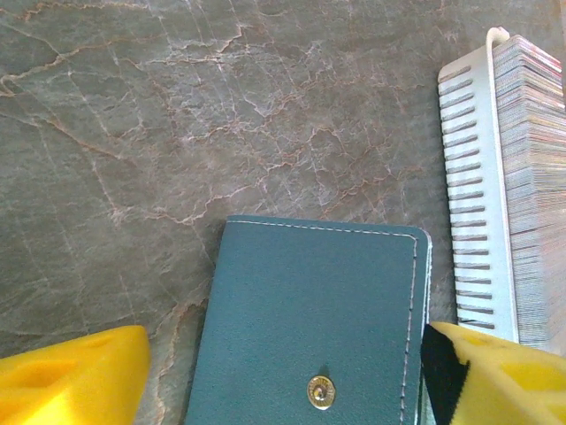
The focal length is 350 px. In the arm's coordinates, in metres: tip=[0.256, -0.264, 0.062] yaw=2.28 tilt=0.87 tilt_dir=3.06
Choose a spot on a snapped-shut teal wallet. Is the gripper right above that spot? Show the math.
Snapped-shut teal wallet: pixel (313, 298)
Where the gripper would land: (223, 324)
Offset right in the image ≈ 0.017 m
Offset up in the image ≈ 0.009 m
Image right, in the arm's axes = (cos(yaw), sin(yaw)) = (cos(2.28), sin(2.28)) = (-0.651, 0.759)
Image up, in the arm's axes = (-sin(yaw), cos(yaw)) = (-0.759, -0.651)
Move = offset right · image right + offset up · image up = 0.017 · (-0.651, 0.759) + 0.009 · (-0.759, -0.651) = (-0.018, 0.007) m
Target = tip + move = (0.256, -0.264) + (-0.018, 0.007) = (0.238, -0.257) m
Length of the move = √((-0.018)² + 0.007²) = 0.019 m
Lined up (within 0.02 m)? 0.019 < 0.02, so yes
